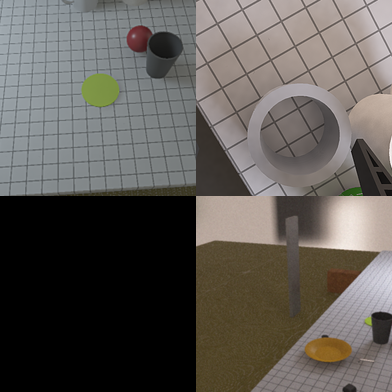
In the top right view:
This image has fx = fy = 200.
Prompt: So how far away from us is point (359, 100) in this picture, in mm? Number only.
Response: 244

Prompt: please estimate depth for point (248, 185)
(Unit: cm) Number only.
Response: 22.9

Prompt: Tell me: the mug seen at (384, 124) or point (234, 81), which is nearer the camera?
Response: mug seen at (384, 124)

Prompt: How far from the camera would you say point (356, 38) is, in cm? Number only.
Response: 23.8

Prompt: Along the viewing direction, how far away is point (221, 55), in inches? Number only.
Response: 8.5

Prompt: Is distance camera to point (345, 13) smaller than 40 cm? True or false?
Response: True.

